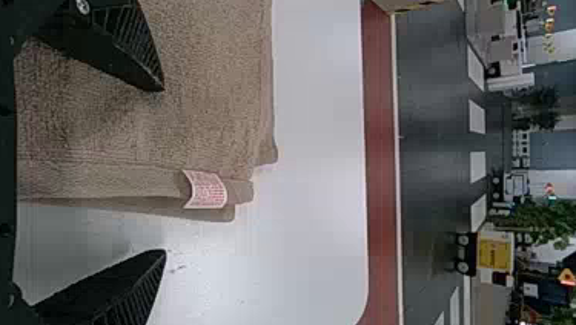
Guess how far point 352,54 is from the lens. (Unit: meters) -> 0.40 meters
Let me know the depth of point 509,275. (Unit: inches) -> 164 inches
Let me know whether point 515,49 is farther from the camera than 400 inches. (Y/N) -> N
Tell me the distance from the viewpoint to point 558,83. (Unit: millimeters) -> 11199 millimeters
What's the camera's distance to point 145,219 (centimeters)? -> 23 centimeters
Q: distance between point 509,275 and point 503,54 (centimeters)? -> 484 centimeters
